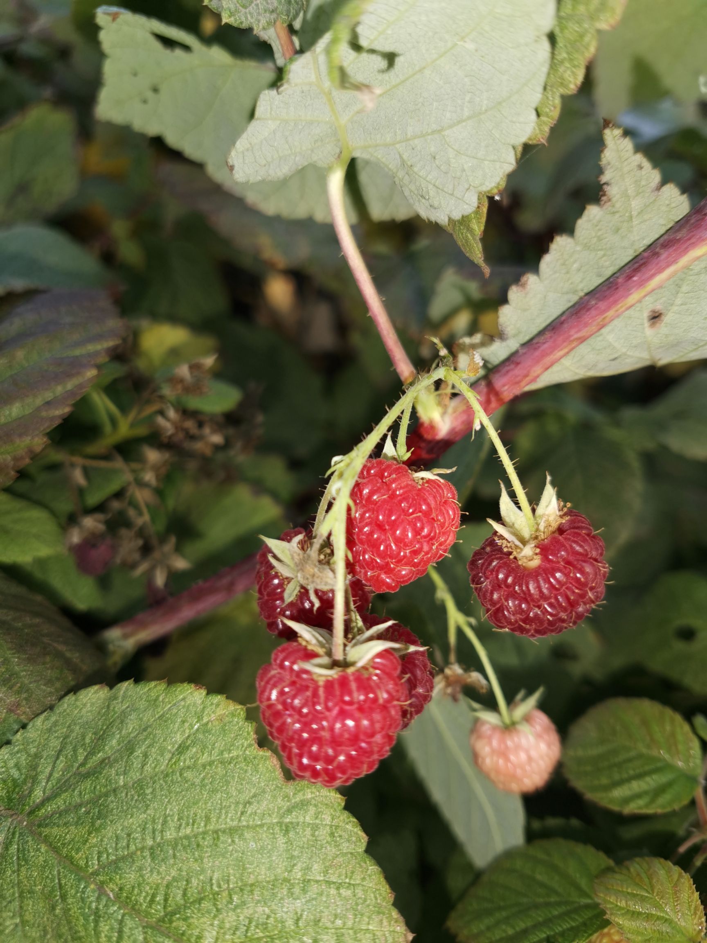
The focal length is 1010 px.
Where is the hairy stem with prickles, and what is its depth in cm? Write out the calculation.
Location: (364, 274)
Edge pixels: (328, 174), (405, 383)
Span in pixels = sqrt((405 - 328)**2 + (383 - 174)**2) = 223 px
True span ~ 3.3 cm
Distance = focal length * true span / span in pixels = 1010 * 3.3 / 223 = 14.9 cm
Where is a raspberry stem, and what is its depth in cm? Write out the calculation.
Location: (342, 503)
Edge pixels: (334, 661), (438, 367)
Span in pixels = sqrt((438 - 334)**2 + (661 - 367)**2) = 312 px
True span ~ 3.9 cm
Distance = focal length * true span / span in pixels = 1010 * 3.9 / 312 = 12.6 cm
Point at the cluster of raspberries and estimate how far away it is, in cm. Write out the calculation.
Location: (404, 676)
Edge pixels: (259, 704), (590, 529)
Span in pixels = sqrt((590 - 259)**2 + (704 - 529)**2) = 374 px
True span ~ 4.9 cm
Distance = focal length * true span / span in pixels = 1010 * 4.9 / 374 = 13.2 cm
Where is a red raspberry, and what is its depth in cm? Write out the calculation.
Location: (332, 713)
Edge pixels: (258, 700), (400, 728)
Span in pixels = sqrt((400 - 258)**2 + (728 - 700)**2) = 145 px
True span ~ 1.8 cm
Distance = focal length * true span / span in pixels = 1010 * 1.8 / 145 = 12.5 cm
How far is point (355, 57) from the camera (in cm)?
13.9
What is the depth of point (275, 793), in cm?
13.6
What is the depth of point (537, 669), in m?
0.20
